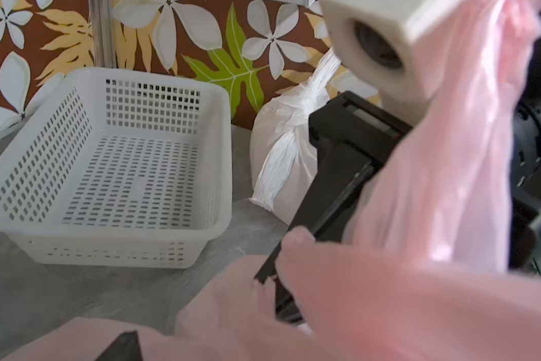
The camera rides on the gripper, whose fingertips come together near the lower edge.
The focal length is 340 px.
Only counting the approach direction, the white bag near (283, 154) is forward of the fingertip plane by 14.3 in.
Lining my fingers up with the white bag near (283, 154) takes a sideways move of 0.8 in to the right.
